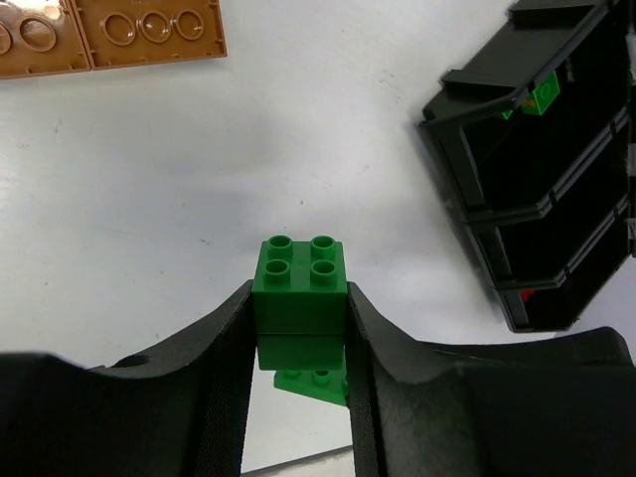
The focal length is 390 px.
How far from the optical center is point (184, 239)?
260 millimetres

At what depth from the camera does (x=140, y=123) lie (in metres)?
0.219

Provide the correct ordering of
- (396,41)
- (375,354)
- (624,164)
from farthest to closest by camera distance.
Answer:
1. (624,164)
2. (396,41)
3. (375,354)

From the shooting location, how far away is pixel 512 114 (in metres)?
0.387

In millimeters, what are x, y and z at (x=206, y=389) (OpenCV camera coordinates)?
(-21, 28, 74)

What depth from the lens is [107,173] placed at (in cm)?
22.0

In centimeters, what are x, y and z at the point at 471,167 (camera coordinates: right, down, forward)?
(12.8, -6.1, 32.1)

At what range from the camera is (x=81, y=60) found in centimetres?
17.1

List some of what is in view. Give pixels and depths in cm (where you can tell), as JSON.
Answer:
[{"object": "green block", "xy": [298, 288], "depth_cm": 12.7}, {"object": "green brick", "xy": [541, 94]}]

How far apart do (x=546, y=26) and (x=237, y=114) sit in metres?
0.246

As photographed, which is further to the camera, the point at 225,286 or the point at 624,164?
the point at 624,164

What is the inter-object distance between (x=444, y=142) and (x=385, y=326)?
24.4 centimetres

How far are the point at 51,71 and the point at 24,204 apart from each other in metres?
0.078

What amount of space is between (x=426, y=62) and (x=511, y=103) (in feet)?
0.267

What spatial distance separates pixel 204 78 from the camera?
0.227 m

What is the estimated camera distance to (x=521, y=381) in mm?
33

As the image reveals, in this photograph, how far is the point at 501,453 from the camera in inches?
1.27

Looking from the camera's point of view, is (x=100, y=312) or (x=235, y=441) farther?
(x=100, y=312)
